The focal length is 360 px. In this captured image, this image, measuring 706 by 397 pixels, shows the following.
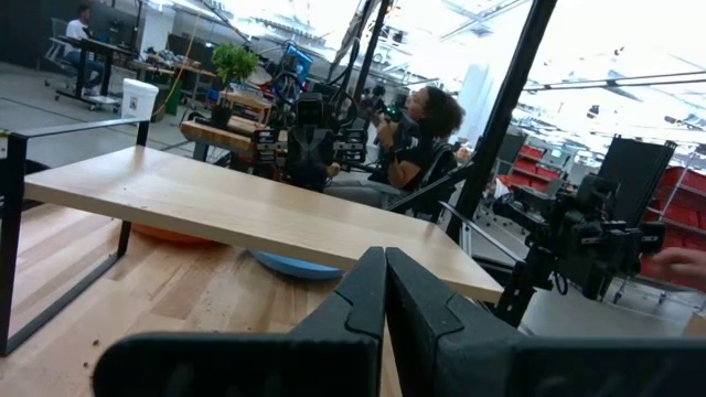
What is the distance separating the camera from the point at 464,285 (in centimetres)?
32.3

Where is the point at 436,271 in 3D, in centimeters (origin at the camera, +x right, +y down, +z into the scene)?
(7.5, 6.6, 33.3)

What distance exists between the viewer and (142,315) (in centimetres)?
36.7

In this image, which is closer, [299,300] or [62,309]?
[62,309]

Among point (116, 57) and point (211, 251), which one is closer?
point (211, 251)

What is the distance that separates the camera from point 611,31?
3077mm

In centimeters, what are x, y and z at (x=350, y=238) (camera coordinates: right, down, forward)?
(-0.5, 3.5, 34.0)

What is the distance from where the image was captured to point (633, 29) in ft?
9.907

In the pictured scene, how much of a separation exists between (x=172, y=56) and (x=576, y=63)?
418.5cm

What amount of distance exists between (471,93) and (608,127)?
4.277 ft

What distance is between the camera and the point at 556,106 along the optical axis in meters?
3.389

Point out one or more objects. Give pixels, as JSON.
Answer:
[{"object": "person", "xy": [413, 138]}]

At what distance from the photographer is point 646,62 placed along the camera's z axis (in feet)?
10.145

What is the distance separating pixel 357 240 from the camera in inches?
13.49

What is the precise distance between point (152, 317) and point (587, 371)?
42.1 cm

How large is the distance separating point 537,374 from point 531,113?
12.881 feet

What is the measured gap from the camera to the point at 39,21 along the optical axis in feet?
14.479

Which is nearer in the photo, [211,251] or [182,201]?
[182,201]
